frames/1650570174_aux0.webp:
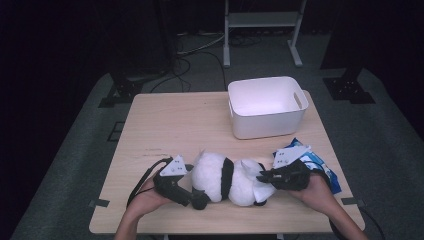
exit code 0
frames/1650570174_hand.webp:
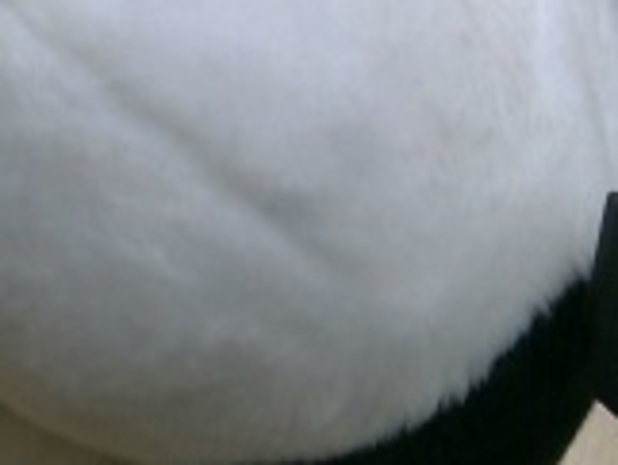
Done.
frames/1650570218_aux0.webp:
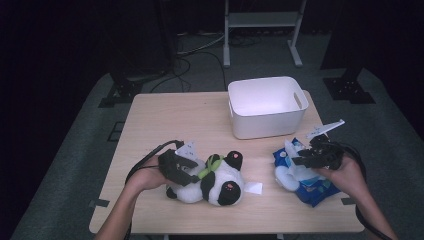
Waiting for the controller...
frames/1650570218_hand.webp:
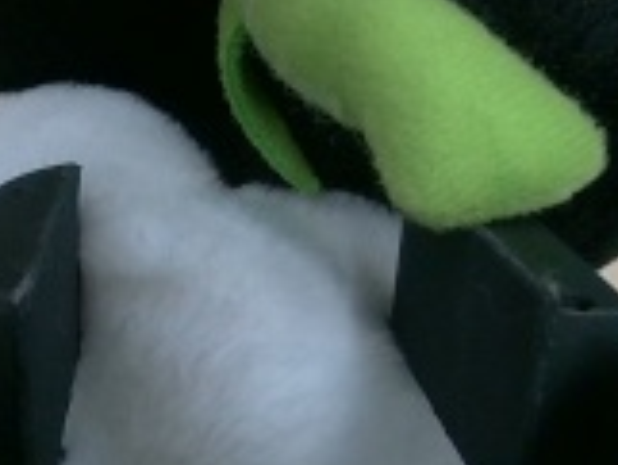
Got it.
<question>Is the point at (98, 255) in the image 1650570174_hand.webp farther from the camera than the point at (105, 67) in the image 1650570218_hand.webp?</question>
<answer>no</answer>
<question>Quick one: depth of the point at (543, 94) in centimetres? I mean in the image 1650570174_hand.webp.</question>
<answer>approximately 9.2 cm</answer>
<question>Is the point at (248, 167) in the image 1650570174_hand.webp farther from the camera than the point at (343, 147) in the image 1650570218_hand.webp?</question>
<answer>no</answer>
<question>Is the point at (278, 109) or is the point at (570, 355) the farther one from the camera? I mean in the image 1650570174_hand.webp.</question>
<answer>the point at (570, 355)</answer>
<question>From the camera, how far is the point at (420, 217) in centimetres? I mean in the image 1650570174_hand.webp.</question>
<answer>approximately 8.7 cm</answer>
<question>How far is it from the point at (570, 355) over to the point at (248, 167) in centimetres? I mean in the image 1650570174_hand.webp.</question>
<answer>approximately 4.4 cm</answer>
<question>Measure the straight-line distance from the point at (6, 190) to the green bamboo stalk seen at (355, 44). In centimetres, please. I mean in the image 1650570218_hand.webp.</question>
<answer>approximately 4.0 cm</answer>
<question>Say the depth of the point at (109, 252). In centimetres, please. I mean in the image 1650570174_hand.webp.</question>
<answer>approximately 8.4 cm</answer>
